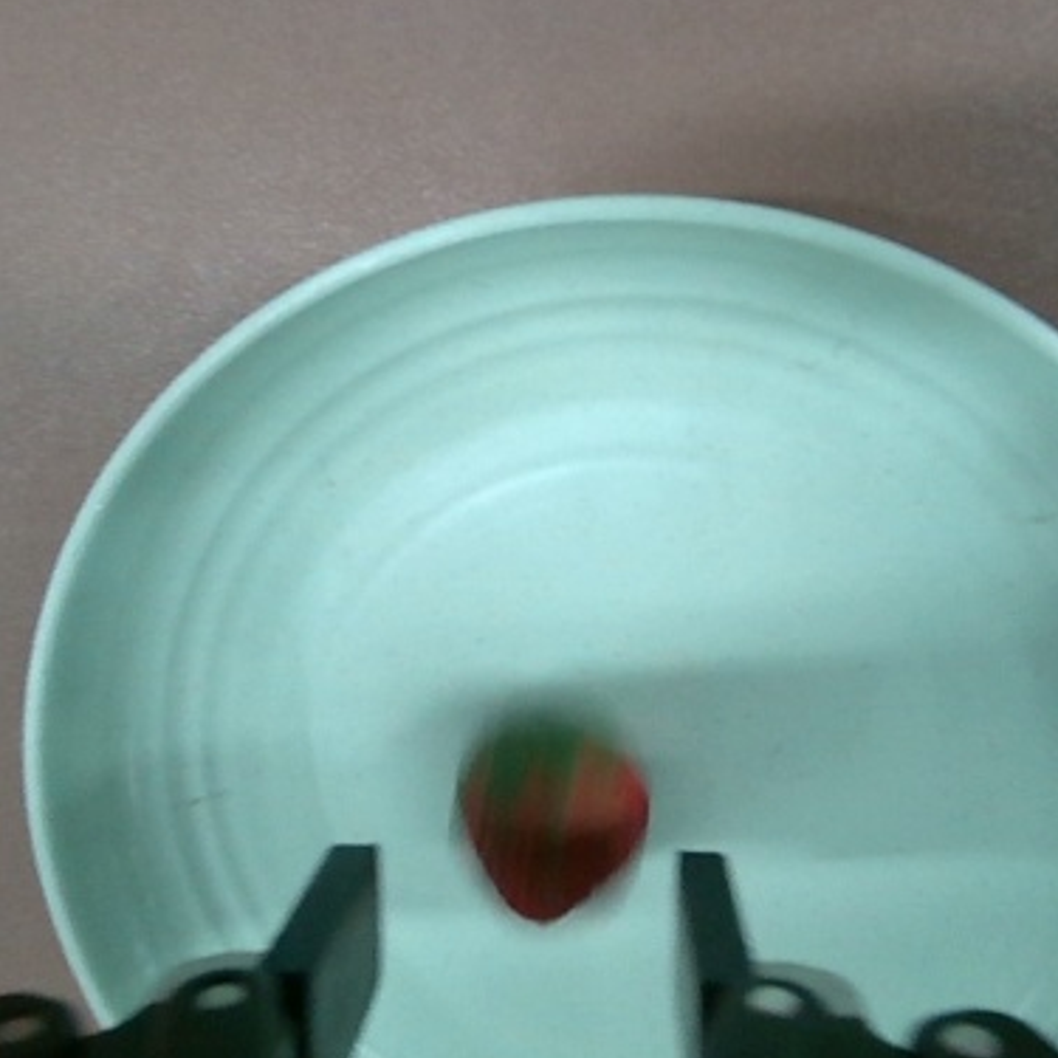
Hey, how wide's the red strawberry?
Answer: 3.2 cm.
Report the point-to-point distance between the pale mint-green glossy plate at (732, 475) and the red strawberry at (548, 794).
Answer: 6.1 cm.
